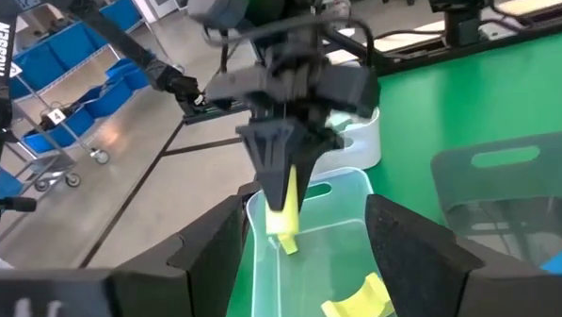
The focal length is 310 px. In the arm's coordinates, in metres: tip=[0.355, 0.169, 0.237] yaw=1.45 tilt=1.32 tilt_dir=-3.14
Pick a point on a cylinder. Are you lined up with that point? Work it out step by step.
Cylinder: pixel (284, 208)
Spot straight below the gripper: below the image
Error right in the image ≈ -0.048 m
Error up in the image ≈ 0.105 m
Image right, in the arm's axes = (cos(yaw), sin(yaw)) = (cos(1.45), sin(1.45)) = (0.121, 0.993)
Image up, in the arm's axes = (-sin(yaw), cos(yaw)) = (-0.993, 0.121)
Move = error right * image right + error up * image up = -0.048 * (0.121, 0.993) + 0.105 * (-0.993, 0.121) = (-0.110, -0.035) m
New position = tip + move = (0.355, 0.169) + (-0.110, -0.035) = (0.245, 0.134) m
Distance to move = sqrt((-0.110)^2 + (-0.035)^2) = 0.115 m
Lined up (within 0.02 m)? 0.115 >= 0.02, so no
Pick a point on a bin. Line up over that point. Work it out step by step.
Bin: pixel (344, 187)
Spot straight below the gripper: below the image
Error right in the image ≈ -0.003 m
Error up in the image ≈ 0.180 m
Image right, in the arm's axes = (cos(yaw), sin(yaw)) = (cos(1.45), sin(1.45)) = (0.121, 0.993)
Image up, in the arm's axes = (-sin(yaw), cos(yaw)) = (-0.993, 0.121)
Move = error right * image right + error up * image up = -0.003 * (0.121, 0.993) + 0.180 * (-0.993, 0.121) = (-0.179, 0.019) m
New position = tip + move = (0.355, 0.169) + (-0.179, 0.019) = (0.176, 0.188) m
Distance to move = sqrt((-0.179)^2 + 0.019^2) = 0.180 m
Already lined up (within 0.02 m)? 0.180 >= 0.02, so no
